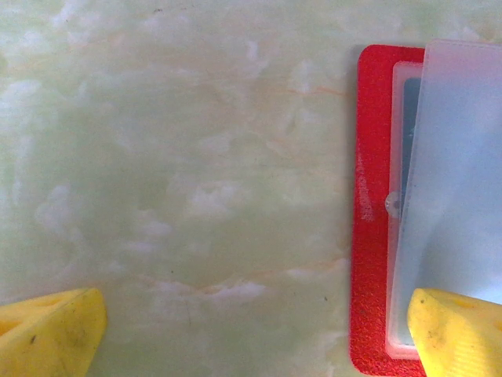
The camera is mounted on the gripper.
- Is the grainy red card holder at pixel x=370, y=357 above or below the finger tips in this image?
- below
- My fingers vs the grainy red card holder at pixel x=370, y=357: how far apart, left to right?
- 37 mm right
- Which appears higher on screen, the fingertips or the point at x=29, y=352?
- the fingertips
